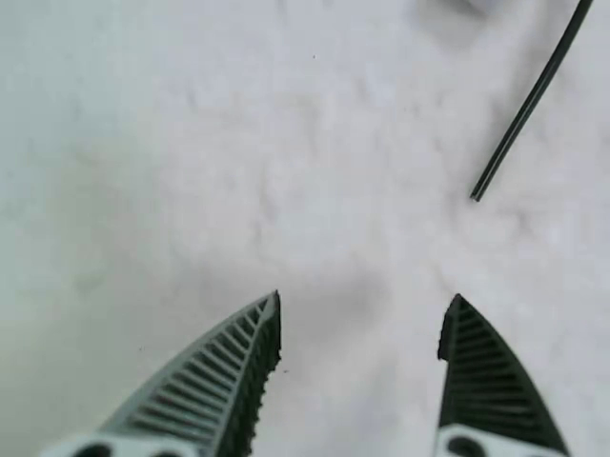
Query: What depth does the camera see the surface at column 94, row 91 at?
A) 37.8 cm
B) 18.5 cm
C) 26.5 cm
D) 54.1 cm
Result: B
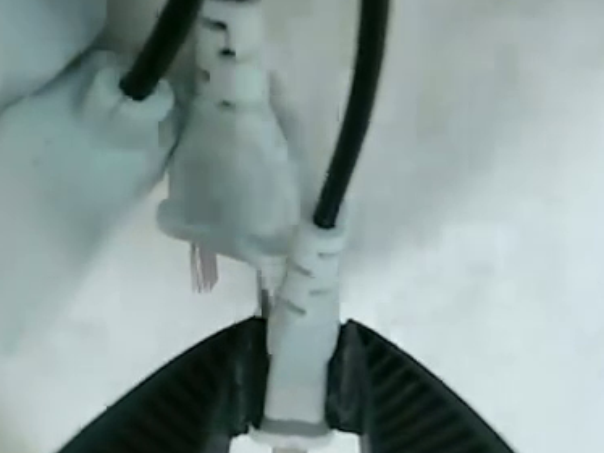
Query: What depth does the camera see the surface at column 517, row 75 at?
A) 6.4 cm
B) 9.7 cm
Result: B
